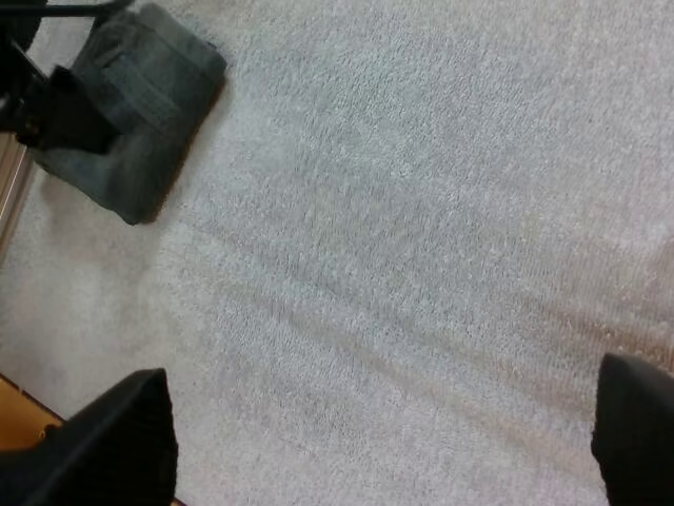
Q: camera to the folded towel at (x=138, y=105) distance pls
Use m. Roughly is fine. Format: JSON
A: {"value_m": 0.49}
Q: Between pixel (x=102, y=289) and pixel (x=296, y=452), which is further from where the shot was taken? Format: JSON
A: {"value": "pixel (x=102, y=289)"}
Q: How far do you reckon pixel (x=332, y=179) is from the folded towel at (x=138, y=105)? Use m. Roughly is fine. Format: JSON
A: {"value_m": 0.17}
